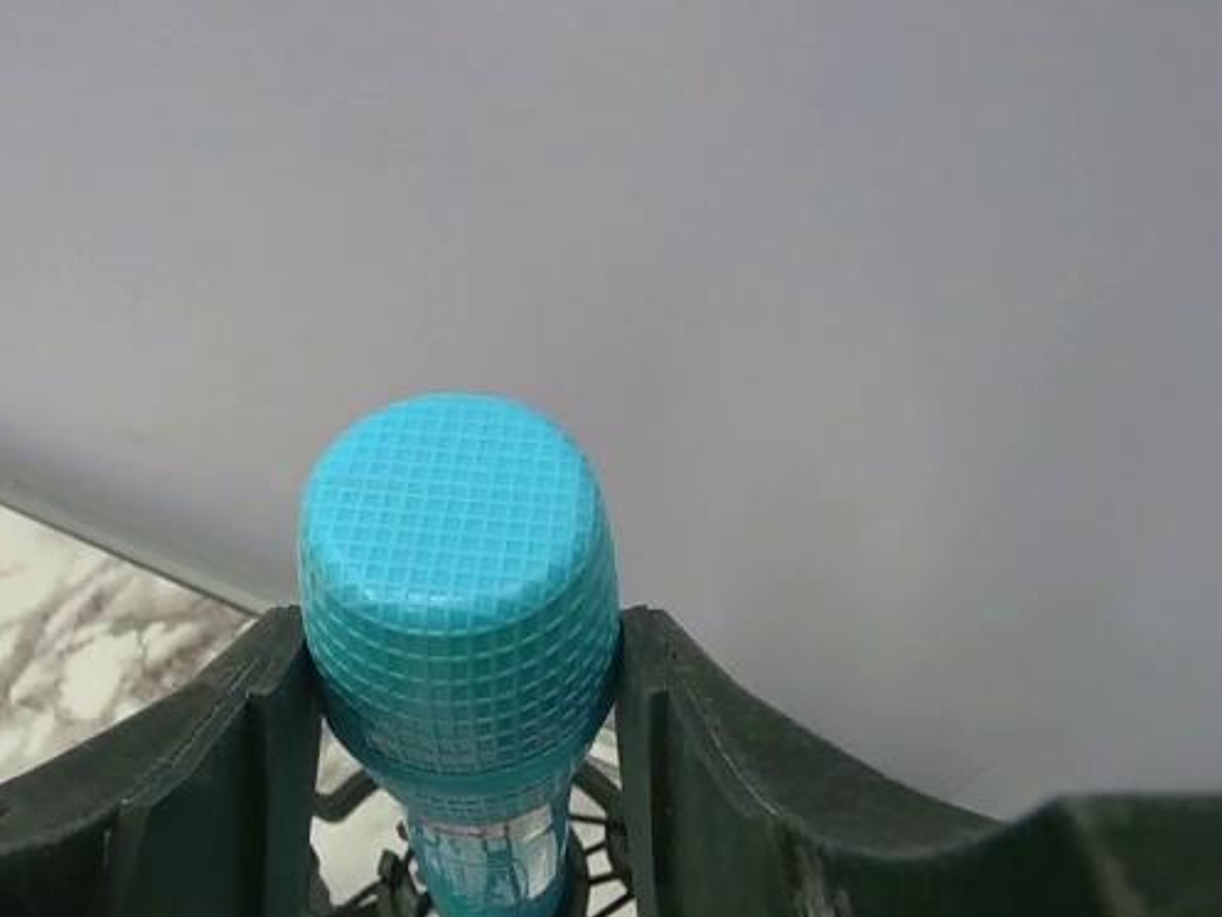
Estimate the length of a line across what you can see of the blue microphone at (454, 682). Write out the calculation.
Actual size ≈ 3.8 cm
Endpoints: (324, 697), (610, 666)
Apparent size = √((610 − 324)² + (697 − 666)²) = 288 px
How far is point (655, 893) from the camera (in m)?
0.109
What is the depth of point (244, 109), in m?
0.346
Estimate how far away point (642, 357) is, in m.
0.351
